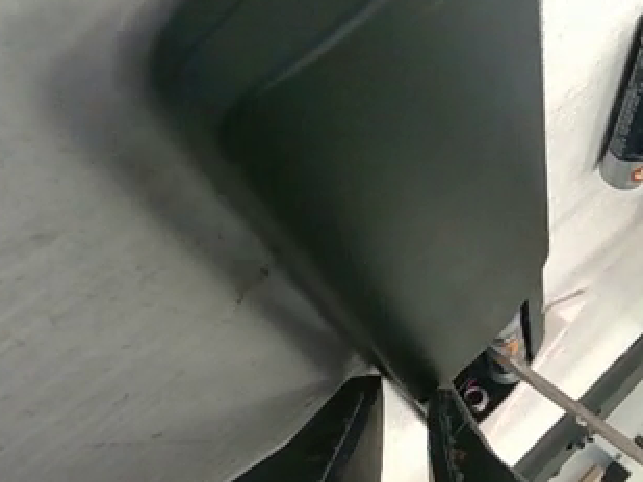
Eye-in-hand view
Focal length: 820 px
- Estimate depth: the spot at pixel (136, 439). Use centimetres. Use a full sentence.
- The estimated depth of the spot at pixel (136, 439) from the camera is 10.6 cm.
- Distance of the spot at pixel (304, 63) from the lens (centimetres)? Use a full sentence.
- The distance from the camera to the spot at pixel (304, 63) is 6.5 cm.
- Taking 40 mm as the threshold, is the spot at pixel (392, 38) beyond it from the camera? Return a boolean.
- true
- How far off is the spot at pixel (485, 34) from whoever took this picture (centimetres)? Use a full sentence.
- In camera coordinates, the spot at pixel (485, 34) has a depth of 8.1 cm.
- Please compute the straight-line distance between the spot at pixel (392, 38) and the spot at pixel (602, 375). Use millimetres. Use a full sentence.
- The distance from the spot at pixel (392, 38) to the spot at pixel (602, 375) is 363 mm.
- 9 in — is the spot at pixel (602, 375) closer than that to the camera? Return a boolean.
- false
